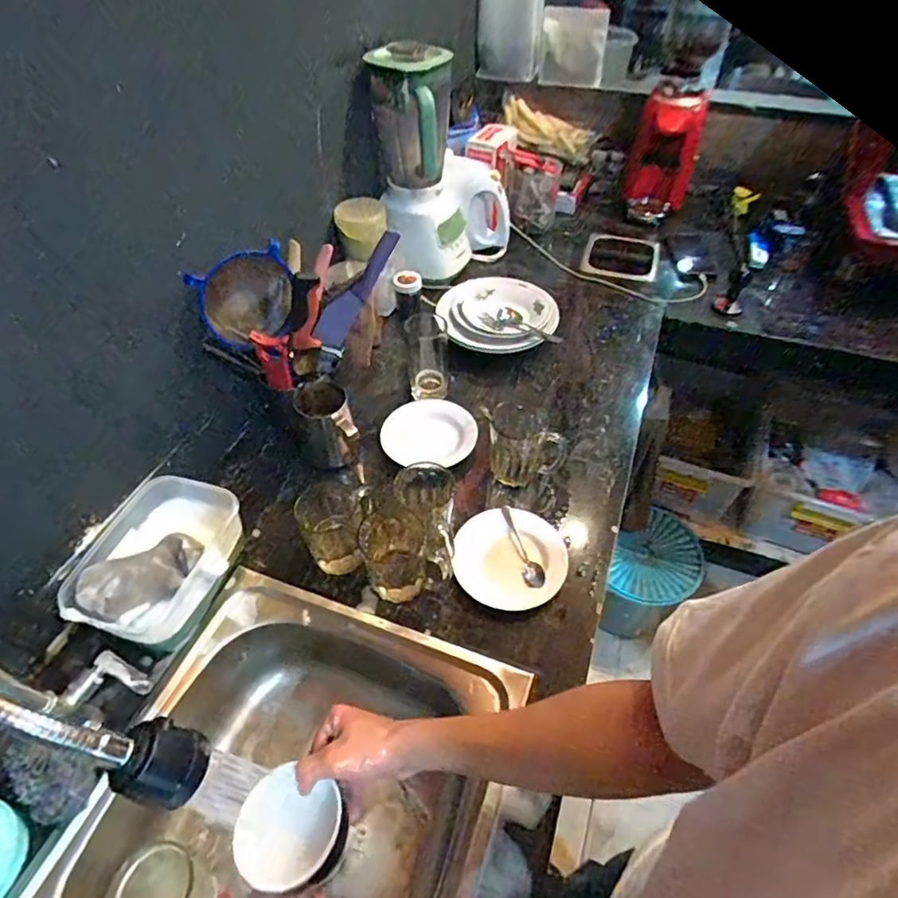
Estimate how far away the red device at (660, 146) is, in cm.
132.6
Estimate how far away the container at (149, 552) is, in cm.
68.3
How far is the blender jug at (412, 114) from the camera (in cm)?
96.8
